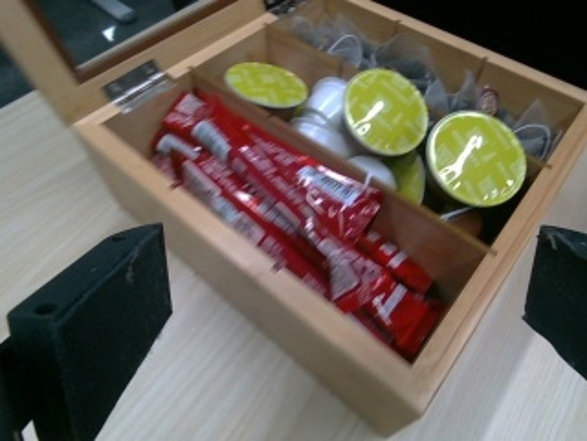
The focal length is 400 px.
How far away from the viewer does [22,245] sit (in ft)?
0.900

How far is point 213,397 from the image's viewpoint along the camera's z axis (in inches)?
8.49

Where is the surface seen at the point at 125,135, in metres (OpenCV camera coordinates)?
(-0.103, -0.052, 0.249)

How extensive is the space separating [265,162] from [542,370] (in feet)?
0.639

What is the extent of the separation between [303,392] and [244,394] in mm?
32

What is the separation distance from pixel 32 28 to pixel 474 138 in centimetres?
23.6

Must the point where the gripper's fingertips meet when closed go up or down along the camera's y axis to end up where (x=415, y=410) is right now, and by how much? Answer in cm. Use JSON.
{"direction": "down", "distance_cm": 6.2}

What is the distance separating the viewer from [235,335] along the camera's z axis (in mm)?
235

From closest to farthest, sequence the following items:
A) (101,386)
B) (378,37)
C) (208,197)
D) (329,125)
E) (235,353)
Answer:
(101,386), (208,197), (235,353), (329,125), (378,37)

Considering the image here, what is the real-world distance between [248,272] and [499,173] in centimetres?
13.7

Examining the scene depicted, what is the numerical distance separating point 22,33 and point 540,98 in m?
0.303

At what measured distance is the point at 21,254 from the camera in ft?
0.885

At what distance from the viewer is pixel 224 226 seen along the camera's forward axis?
0.189 metres

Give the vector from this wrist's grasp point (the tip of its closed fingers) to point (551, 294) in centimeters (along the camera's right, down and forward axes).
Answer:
(4.2, 0.9, -2.9)

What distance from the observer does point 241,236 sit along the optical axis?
0.614 feet

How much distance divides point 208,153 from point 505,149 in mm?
160

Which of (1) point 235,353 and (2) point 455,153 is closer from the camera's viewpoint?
(2) point 455,153

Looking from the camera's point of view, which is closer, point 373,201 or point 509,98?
point 373,201

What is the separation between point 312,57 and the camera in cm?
27.6

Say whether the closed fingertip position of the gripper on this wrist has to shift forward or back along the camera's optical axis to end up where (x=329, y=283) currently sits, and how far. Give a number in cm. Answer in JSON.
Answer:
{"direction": "forward", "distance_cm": 6.1}

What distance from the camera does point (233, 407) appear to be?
0.699 ft

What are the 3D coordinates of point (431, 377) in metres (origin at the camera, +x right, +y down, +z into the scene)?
(0.052, 0.059, 0.148)

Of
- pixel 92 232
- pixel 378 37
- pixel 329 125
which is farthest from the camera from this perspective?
pixel 378 37

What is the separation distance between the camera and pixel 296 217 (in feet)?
0.605

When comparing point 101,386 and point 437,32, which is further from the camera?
point 437,32

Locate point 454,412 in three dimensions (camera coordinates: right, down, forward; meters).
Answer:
(0.086, 0.103, 0.209)

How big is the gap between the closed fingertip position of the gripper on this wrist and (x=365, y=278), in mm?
63
